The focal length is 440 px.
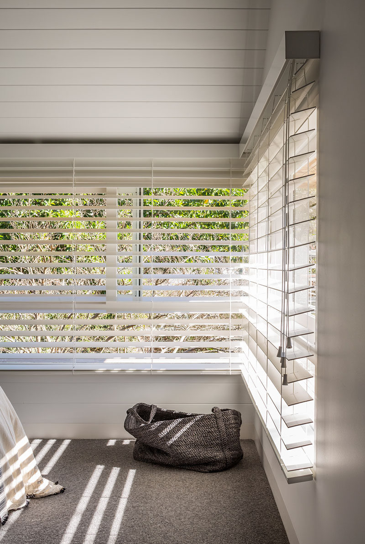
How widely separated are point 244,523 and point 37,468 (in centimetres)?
114

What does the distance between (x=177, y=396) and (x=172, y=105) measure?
1964 millimetres

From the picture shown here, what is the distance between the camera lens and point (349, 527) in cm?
110

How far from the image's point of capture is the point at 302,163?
5.62 ft

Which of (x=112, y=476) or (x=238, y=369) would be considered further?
(x=238, y=369)

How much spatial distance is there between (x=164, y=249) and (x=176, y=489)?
234 centimetres

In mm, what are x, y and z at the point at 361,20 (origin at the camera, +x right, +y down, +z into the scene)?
(410, -577, 1011)

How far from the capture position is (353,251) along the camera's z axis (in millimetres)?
1076

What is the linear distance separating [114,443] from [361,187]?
260 cm

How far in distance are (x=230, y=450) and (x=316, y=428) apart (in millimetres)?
1373

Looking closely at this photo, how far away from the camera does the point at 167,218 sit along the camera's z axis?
3.11 metres

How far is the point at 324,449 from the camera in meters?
1.32

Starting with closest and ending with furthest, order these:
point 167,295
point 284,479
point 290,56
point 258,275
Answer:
point 290,56, point 284,479, point 258,275, point 167,295

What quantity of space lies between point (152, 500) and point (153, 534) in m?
0.30

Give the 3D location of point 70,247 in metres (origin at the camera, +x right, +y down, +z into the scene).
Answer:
(-1.08, -0.23, 4.23)

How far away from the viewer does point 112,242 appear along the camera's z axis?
3.17 metres

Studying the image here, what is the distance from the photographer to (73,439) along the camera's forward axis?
312 centimetres

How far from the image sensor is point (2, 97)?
2746 millimetres

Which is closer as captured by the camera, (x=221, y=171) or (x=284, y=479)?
(x=284, y=479)

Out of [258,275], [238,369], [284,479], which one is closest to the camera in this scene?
[284,479]

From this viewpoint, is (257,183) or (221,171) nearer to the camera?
(257,183)

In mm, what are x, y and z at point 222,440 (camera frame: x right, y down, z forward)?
(243, 1013, 2648)

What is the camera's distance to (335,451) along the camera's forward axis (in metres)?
1.21
